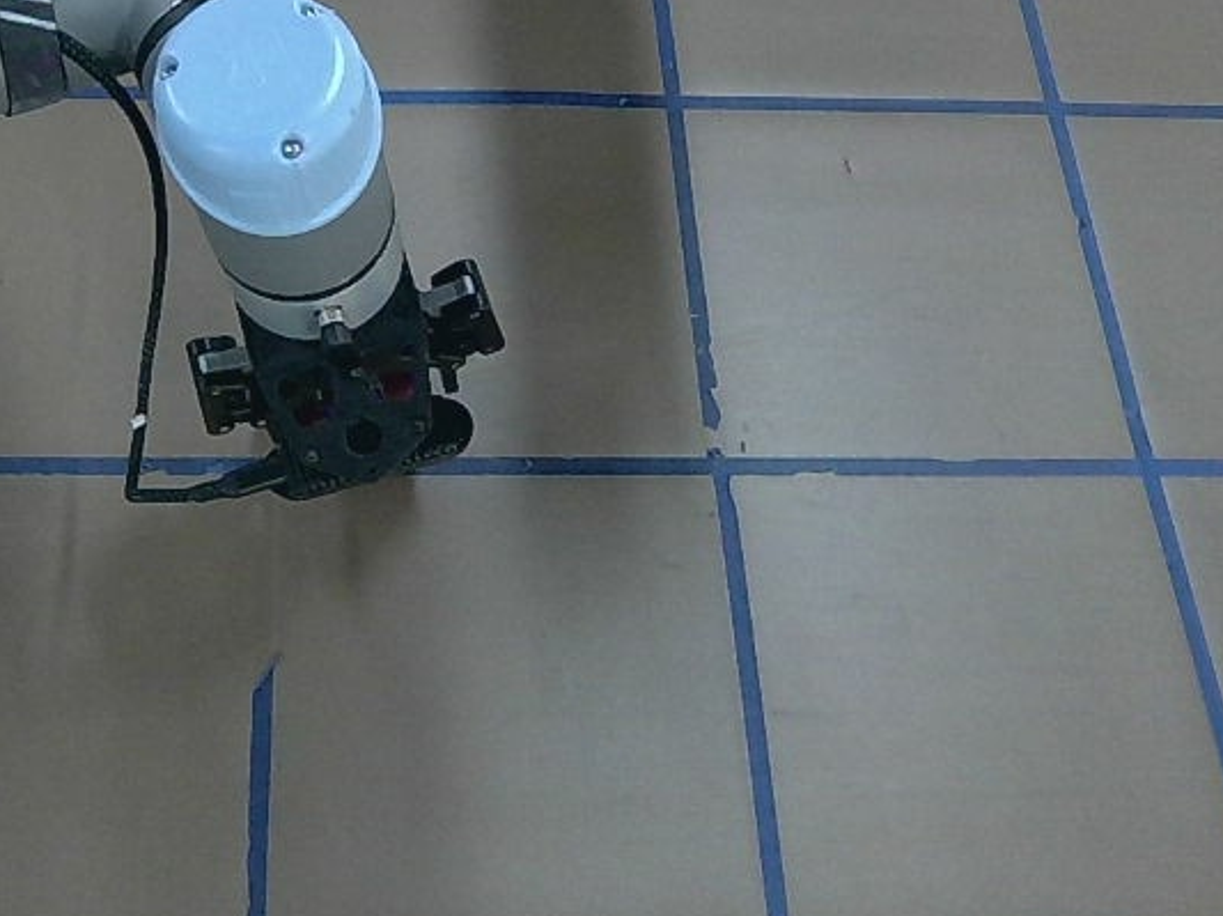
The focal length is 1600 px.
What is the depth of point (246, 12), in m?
0.553
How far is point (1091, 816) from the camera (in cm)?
78.2
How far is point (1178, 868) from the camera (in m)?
0.768
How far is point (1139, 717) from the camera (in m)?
0.808
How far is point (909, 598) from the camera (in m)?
0.832
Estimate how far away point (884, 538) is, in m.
0.849
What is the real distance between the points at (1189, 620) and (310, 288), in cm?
52.6
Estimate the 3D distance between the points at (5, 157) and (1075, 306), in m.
0.629
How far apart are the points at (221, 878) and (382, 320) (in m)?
0.289
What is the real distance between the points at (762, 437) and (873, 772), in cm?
17.9
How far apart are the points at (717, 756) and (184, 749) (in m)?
0.262
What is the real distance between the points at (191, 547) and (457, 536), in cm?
13.8
